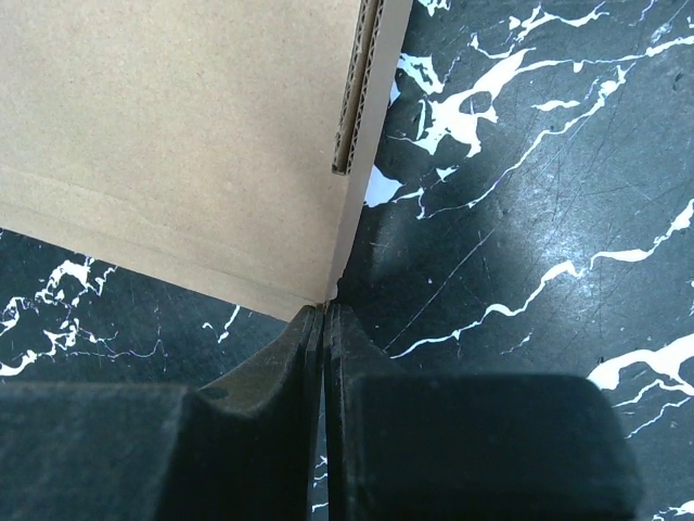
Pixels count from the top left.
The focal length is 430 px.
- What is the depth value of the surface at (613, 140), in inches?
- 4.8 inches
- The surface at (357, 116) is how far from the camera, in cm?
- 12.6 centimeters
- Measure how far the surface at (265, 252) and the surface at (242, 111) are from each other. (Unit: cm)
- 4.7 centimeters
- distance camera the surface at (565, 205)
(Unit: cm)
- 13.0 centimeters
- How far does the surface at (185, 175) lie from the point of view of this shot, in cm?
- 14.3 centimeters
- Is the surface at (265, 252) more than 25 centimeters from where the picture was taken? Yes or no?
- no
